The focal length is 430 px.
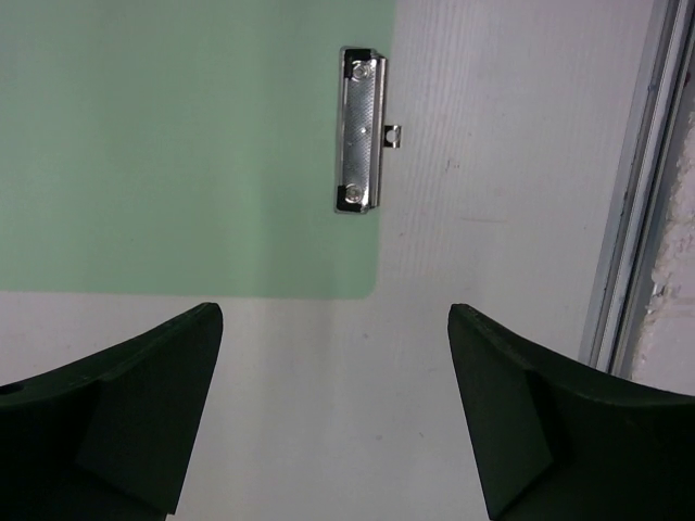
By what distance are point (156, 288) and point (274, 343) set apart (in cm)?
8.6

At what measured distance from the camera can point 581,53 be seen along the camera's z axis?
260 mm

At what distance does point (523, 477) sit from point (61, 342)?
302mm

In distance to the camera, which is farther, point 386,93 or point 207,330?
point 386,93

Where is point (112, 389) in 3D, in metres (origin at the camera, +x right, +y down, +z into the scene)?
(-0.047, 0.024, 0.083)

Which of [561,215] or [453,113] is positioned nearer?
[453,113]

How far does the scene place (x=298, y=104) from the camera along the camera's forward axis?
25.4 cm

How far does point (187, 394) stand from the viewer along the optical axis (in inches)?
4.74

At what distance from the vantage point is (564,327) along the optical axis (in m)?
0.312

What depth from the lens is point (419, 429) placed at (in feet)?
1.067

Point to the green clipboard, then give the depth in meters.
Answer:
(185, 142), 0.255 meters

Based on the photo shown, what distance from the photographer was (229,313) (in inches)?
11.29

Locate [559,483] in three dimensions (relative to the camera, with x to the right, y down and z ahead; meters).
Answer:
(0.036, 0.037, 0.072)

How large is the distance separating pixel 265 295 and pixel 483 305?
153mm

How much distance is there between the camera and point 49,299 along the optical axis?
0.273 meters

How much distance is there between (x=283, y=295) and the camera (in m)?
0.287

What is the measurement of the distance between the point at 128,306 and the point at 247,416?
114 mm

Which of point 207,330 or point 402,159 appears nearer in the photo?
point 207,330
